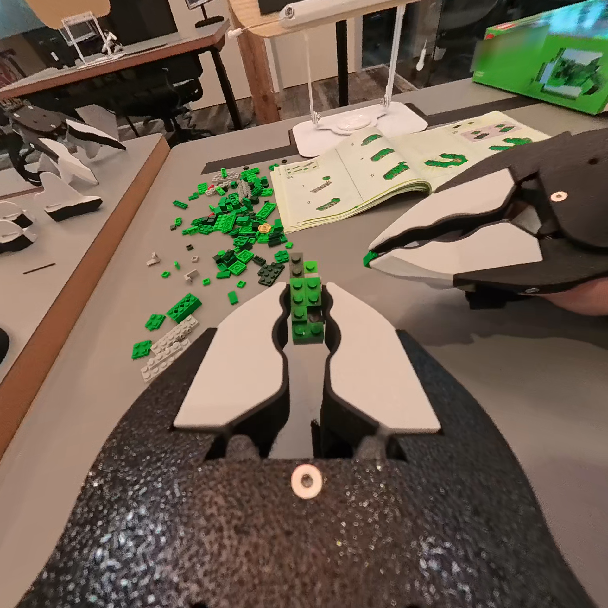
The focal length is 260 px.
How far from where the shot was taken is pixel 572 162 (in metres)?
0.136

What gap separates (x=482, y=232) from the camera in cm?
14.9

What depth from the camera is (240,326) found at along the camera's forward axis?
9.6 cm

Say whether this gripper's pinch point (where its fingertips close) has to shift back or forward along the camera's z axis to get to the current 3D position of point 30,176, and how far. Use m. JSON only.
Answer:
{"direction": "forward", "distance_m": 0.339}

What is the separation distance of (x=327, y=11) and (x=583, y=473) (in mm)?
543

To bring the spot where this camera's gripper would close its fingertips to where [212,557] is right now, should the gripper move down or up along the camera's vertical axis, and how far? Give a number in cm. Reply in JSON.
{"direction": "down", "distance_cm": 4.9}

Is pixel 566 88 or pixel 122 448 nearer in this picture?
pixel 122 448

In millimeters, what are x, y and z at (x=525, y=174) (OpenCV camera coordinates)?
(129, -76, 149)

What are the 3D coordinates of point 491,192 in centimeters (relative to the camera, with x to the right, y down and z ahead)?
(11.4, -6.7, 15.5)

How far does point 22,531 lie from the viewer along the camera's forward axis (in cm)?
17.5

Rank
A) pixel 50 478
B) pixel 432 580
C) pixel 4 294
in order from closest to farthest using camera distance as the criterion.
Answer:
pixel 432 580 < pixel 50 478 < pixel 4 294

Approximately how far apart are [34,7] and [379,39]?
132.16 inches

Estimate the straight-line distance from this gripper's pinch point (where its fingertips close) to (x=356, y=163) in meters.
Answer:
0.309

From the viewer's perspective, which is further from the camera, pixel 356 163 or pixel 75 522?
pixel 356 163

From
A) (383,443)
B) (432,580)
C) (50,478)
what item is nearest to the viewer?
(432,580)

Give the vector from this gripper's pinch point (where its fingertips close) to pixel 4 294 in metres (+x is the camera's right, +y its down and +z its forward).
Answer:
(-0.347, -0.003, 0.151)

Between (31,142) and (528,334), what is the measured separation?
69.6 cm

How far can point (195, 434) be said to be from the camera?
62 millimetres

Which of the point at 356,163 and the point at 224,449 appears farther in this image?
the point at 356,163

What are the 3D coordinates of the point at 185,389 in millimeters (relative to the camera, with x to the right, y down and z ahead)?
(-33, 24, 72)

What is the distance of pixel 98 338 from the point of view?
0.271m

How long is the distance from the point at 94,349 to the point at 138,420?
26.5cm

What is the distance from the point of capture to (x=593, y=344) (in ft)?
0.614

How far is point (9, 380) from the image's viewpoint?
0.729 ft

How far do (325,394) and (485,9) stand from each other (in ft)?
11.095

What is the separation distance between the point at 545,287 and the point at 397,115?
19.52 inches

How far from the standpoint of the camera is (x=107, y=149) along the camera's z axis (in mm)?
562
